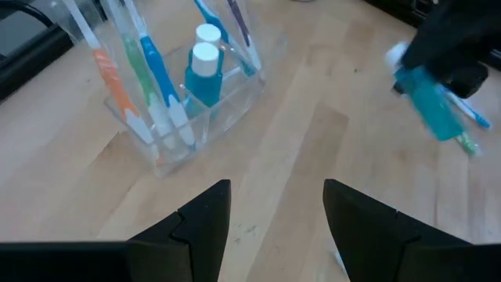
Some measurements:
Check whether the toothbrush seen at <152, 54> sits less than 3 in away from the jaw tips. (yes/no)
no
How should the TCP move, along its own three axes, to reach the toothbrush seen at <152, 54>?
3.5 in left, 2.1 in up, 4.4 in forward
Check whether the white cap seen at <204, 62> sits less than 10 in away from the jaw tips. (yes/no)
yes
